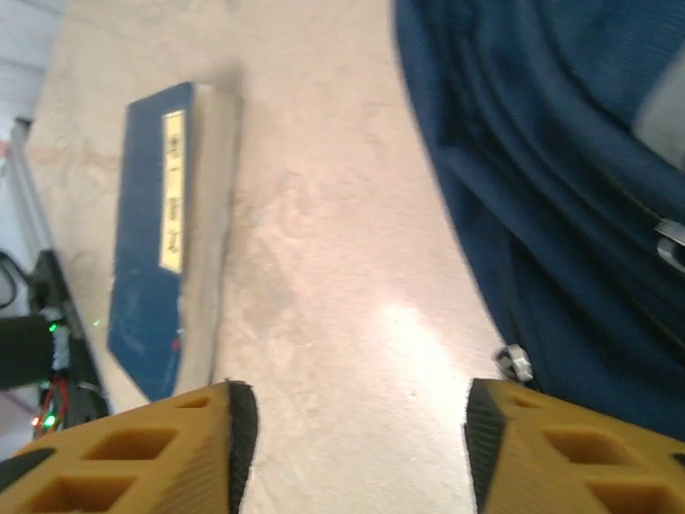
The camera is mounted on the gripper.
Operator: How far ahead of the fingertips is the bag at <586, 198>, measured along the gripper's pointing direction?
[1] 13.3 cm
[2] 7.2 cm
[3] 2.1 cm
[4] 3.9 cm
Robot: [3] 2.1 cm
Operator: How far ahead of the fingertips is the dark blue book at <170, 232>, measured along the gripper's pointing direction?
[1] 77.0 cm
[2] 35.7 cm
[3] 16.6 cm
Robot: [3] 16.6 cm
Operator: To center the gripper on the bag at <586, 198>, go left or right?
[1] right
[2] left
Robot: [1] right
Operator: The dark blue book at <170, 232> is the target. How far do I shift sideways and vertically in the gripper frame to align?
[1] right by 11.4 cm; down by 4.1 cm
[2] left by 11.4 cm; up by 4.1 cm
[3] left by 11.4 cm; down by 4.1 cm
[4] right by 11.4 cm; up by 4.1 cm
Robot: [3] left by 11.4 cm; down by 4.1 cm
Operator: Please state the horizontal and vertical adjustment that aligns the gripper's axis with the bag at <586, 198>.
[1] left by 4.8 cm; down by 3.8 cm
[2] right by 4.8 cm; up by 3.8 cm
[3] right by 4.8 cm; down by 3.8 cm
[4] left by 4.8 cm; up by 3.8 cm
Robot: [2] right by 4.8 cm; up by 3.8 cm
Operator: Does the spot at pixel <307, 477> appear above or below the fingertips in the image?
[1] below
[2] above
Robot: [1] below
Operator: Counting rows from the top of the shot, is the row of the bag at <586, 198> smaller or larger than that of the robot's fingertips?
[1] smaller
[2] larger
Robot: [1] smaller
